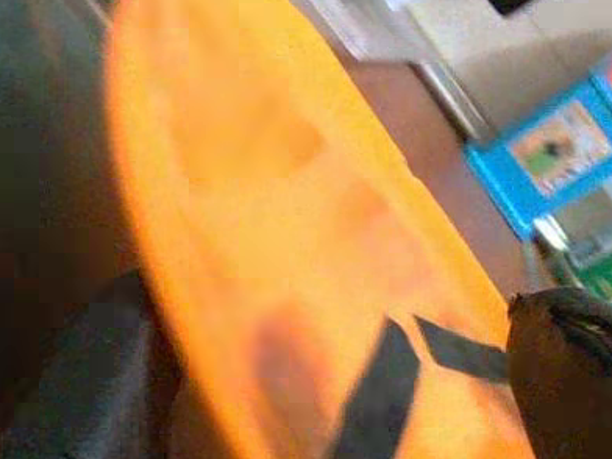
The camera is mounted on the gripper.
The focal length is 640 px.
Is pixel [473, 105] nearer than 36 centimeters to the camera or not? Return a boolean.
False
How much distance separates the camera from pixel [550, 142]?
Approximately 62.5 centimeters.
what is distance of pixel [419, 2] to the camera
Approximately 76.6 centimeters.
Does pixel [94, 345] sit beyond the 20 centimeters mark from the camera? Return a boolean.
False
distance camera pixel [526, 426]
Approximately 9.4 centimeters.
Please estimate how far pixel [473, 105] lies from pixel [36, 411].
Approximately 75.4 centimeters.
